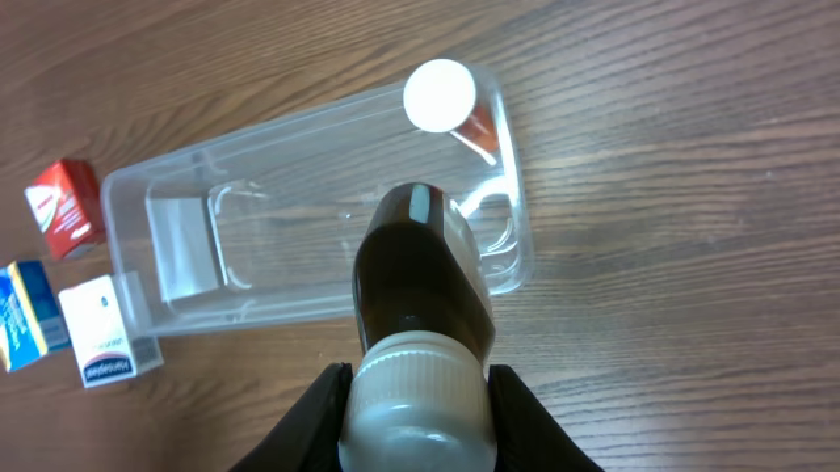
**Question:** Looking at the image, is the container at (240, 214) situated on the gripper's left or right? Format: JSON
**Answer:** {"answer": "left"}

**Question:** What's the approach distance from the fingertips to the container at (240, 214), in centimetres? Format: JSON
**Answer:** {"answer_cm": 31.2}

